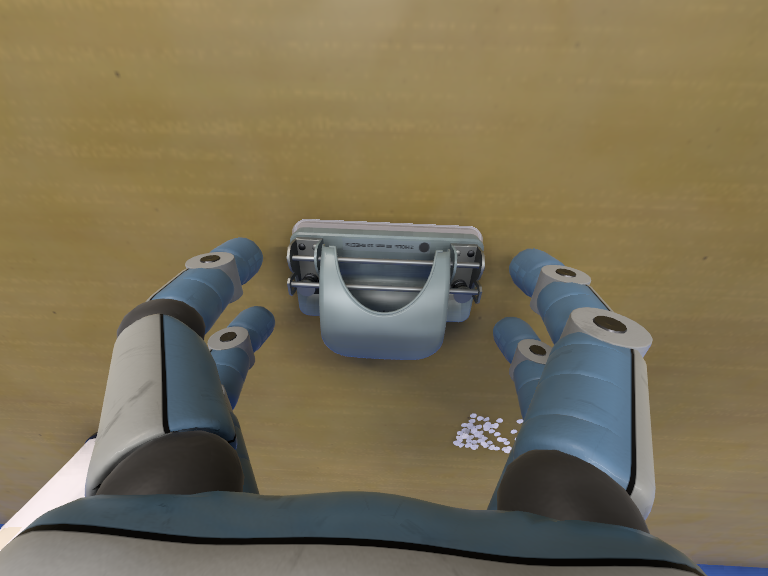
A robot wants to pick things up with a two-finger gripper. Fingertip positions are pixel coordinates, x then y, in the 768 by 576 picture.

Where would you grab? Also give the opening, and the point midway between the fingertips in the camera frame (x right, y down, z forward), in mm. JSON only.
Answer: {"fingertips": [[449, 323], [462, 225]], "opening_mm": 59, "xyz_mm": [39, -5, 148]}

